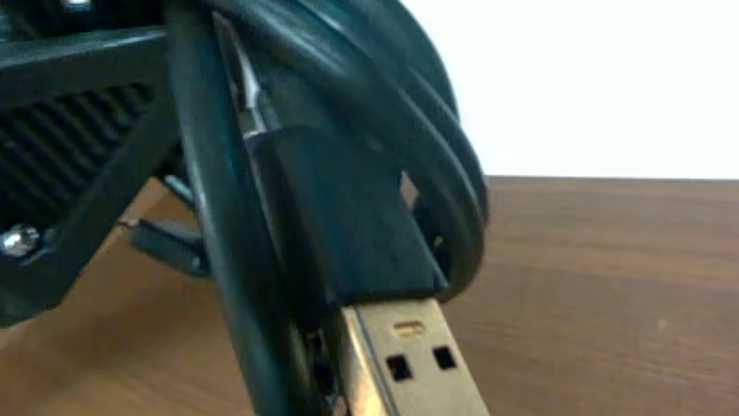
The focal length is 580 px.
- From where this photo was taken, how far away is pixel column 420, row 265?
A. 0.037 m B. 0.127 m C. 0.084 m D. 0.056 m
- C.
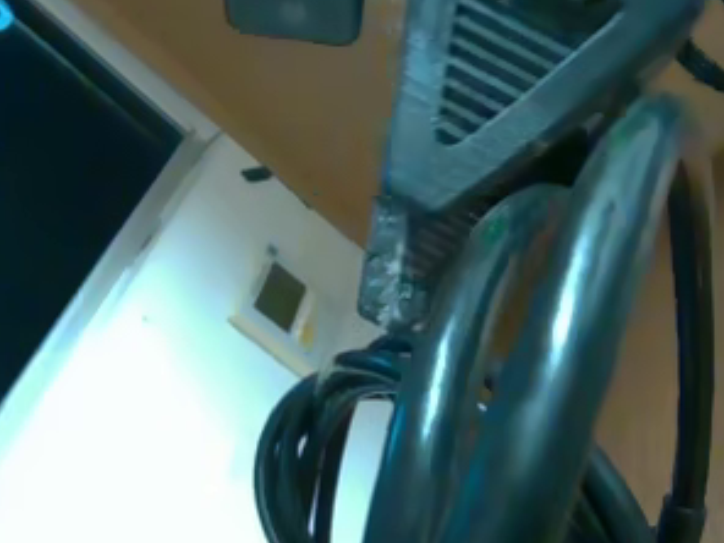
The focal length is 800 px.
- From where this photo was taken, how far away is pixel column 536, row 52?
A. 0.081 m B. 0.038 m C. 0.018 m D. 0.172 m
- D.
